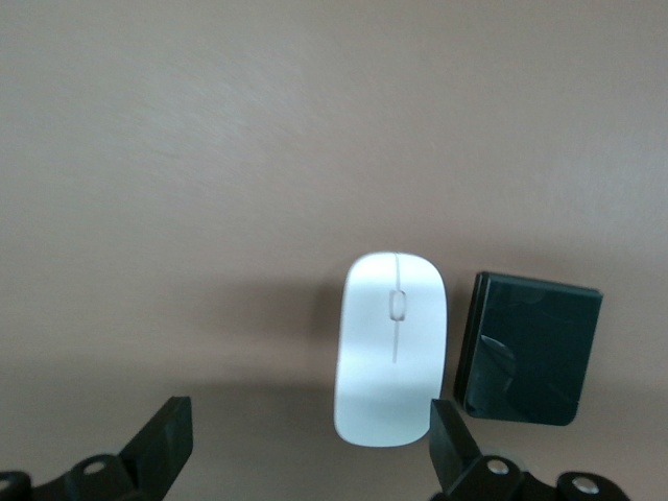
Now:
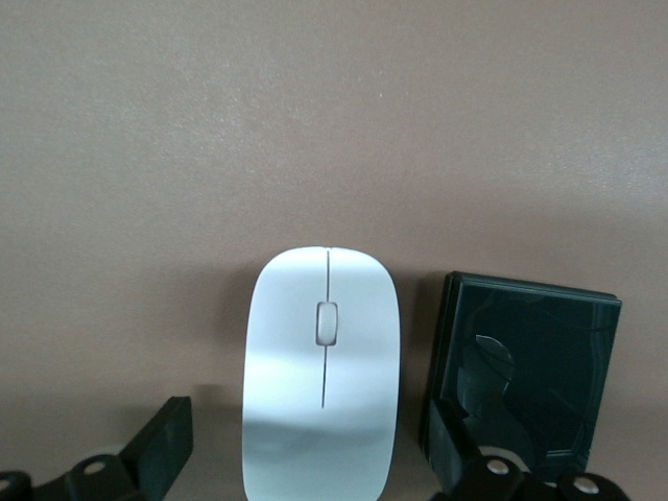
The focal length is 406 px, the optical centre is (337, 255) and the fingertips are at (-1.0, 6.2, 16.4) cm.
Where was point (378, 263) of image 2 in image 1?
[431, 265]
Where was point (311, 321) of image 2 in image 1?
[387, 304]
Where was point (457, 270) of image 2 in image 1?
[485, 271]
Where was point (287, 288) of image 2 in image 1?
[370, 281]
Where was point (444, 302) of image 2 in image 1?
[475, 295]
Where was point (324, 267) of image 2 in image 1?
[394, 266]
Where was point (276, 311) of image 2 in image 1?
[362, 299]
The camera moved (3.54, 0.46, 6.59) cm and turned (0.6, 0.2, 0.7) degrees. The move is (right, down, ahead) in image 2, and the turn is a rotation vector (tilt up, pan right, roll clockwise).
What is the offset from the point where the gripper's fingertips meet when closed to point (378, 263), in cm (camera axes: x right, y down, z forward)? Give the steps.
In image 1: (431, 265)
Lens distortion: small
Without the rotation = (431, 265) rotated by (-0.6, -0.2, -0.7) degrees = (430, 268)
Parallax in x = 430 - 378 = 52 px
Pixels from centre = 430 - 337 = 93 px
Depth = (focal length * move right - pixels from centre * move ahead) / parallax = (406 * 3.54 - 93 * 6.59) / 52 = (1437.24 - 612.87) / 52 = 824.37 / 52 = 15.9 cm
Right of the camera = (x - centre x) * depth / focal length = (378 - 337) * 15.9 / 406 = 1.6 cm
Down from the camera = (y - centre y) * depth / focal length = (263 - 255) * 15.9 / 406 = 0.3 cm
From the fingertips = (right, down, depth) - fingertips = (1.6, 0.3, 15.9) - (-1.0, 6.2, 16.4) = (2.6, -5.9, -0.5) cm
Would the fingertips close on that exact spot? no
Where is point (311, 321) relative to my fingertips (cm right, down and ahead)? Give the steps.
In image 1: (387, 304)
Lens distortion: small
Without the rotation = (387, 304) rotated by (-0.6, -0.2, -0.7) degrees = (386, 308)
Parallax in x = 386 - 311 = 75 px
Pixels from centre = 386 - 337 = 49 px
Depth = (focal length * move right - pixels from centre * move ahead) / parallax = (406 * 3.54 - 49 * 6.59) / 75 = (1437.24 - 322.91) / 75 = 1114.33 / 75 = 14.9 cm
Right of the camera = (x - centre x) * depth / focal length = (311 - 337) * 14.9 / 406 = -1.0 cm
Down from the camera = (y - centre y) * depth / focal length = (321 - 255) * 14.9 / 406 = 2.4 cm
From the fingertips = (right, down, depth) - fingertips = (-1.0, 2.4, 14.9) - (-1.0, 6.2, 16.4) = (0.0, -3.8, -1.5) cm
Would the fingertips close on that exact spot? no
